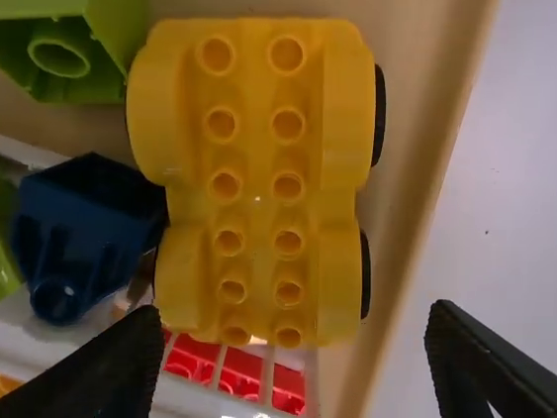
gap fingertips the wooden tray seen at <454, 91>: 7.8 cm.
